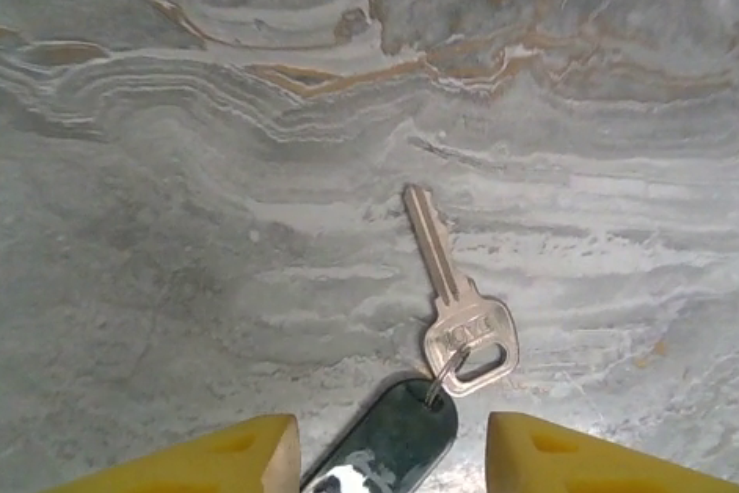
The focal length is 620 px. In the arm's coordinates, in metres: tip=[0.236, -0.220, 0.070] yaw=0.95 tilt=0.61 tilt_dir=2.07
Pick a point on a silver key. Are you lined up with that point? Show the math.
Silver key: at (457, 313)
Where the gripper would land, going straight down: (322, 388)
Gap right in the picture: about 0.034 m
Gap up in the picture: about 0.017 m
Picture right, in the arm's axes = (cos(yaw), sin(yaw)) = (cos(0.95), sin(0.95)) = (0.582, 0.813)
Picture up, in the arm's axes = (-sin(yaw), cos(yaw)) = (-0.813, 0.582)
Move = gap right * picture right + gap up * picture up = 0.034 * (0.582, 0.813) + 0.017 * (-0.813, 0.582) = (0.006, 0.038) m
New position = tip + move = (0.236, -0.220) + (0.006, 0.038) = (0.242, -0.182) m
Distance to move = sqrt(0.006^2 + 0.038^2) = 0.038 m
Lined up (within 0.02 m)? 0.038 >= 0.02, so no
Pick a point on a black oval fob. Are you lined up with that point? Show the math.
Black oval fob: at (378, 470)
Where the gripper would land, going straight down: (322, 388)
Gap right in the picture: about 0.013 m
Gap up in the picture: about -0.020 m
Picture right, in the arm's axes = (cos(yaw), sin(yaw)) = (cos(0.95), sin(0.95)) = (0.582, 0.813)
Picture up, in the arm's axes = (-sin(yaw), cos(yaw)) = (-0.813, 0.582)
Move = gap right * picture right + gap up * picture up = 0.013 * (0.582, 0.813) + (-0.020) * (-0.813, 0.582) = (0.024, -0.001) m
New position = tip + move = (0.236, -0.220) + (0.024, -0.001) = (0.260, -0.221) m
Distance to move = sqrt(0.024^2 + (-0.001)^2) = 0.024 m
Lined up (within 0.02 m)? 0.024 >= 0.02, so no
